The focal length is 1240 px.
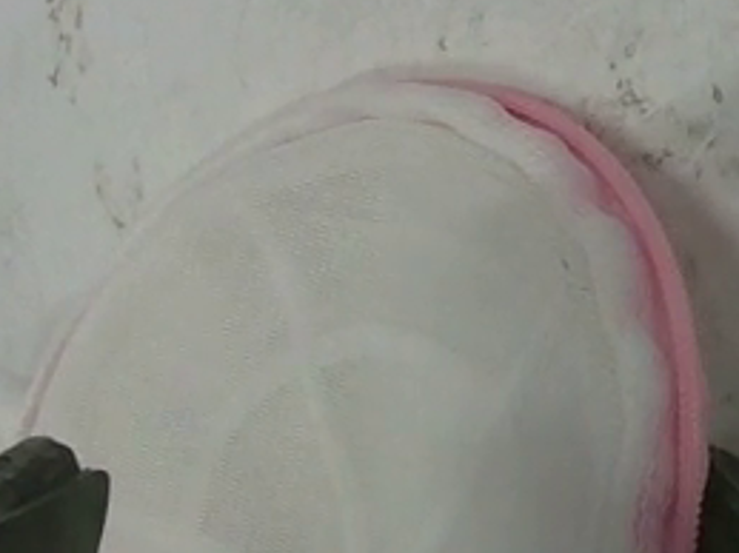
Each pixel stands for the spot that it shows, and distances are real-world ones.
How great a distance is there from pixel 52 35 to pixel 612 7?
17.9 centimetres

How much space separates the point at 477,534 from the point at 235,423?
65 millimetres

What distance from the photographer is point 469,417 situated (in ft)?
0.551

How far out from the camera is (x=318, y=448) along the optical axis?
7.74 inches

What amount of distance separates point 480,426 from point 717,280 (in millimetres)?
38

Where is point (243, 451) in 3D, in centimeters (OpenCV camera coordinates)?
(-2.2, 3.1, 21.5)

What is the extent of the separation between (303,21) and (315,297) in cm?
5.0

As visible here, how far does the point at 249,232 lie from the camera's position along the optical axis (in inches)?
8.46

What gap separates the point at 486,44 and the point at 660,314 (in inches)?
2.07

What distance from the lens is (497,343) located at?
0.163 meters

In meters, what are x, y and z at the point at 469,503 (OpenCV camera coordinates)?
(0.014, 0.031, 0.168)

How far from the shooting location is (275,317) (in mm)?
208

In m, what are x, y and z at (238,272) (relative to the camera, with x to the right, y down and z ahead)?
(-0.023, -0.001, 0.219)

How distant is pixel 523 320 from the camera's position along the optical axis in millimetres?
160

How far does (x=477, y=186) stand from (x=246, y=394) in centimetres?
6.7

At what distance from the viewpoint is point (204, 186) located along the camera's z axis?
0.752 feet

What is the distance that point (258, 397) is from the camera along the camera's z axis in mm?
212

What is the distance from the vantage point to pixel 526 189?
161 mm
